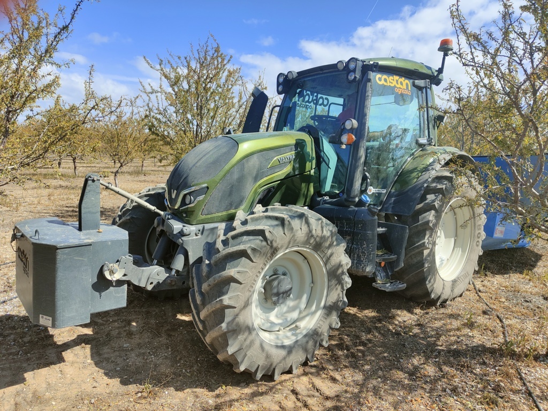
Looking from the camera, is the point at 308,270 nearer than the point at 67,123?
Yes

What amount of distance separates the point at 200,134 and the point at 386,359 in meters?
6.19

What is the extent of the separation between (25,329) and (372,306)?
3464 mm

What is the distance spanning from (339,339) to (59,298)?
236 centimetres

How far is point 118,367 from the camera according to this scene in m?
3.02

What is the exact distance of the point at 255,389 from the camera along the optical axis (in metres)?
2.78

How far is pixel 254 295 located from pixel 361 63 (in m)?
2.41

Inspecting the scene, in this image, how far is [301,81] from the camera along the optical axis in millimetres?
4484

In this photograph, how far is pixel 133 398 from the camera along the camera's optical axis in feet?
8.55

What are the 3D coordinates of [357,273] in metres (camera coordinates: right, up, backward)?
(0.76, -0.62, -3.57)

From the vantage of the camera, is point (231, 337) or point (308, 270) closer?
point (231, 337)

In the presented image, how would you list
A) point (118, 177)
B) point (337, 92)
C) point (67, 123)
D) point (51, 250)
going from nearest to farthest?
point (51, 250) → point (337, 92) → point (67, 123) → point (118, 177)

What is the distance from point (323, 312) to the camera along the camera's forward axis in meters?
3.16

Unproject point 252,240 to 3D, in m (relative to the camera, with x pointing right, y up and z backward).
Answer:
(-0.15, -0.24, -2.68)

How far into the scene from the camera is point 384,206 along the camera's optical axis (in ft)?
13.3

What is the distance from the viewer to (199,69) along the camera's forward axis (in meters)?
7.82

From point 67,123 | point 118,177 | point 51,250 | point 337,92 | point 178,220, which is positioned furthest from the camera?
point 118,177

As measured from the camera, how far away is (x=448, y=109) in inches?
151

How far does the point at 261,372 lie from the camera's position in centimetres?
277

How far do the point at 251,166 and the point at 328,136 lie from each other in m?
1.09

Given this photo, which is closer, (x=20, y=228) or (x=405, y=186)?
(x=20, y=228)

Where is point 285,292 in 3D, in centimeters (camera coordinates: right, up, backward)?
(9, -69, -306)

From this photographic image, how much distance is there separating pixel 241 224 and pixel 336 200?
1323 mm
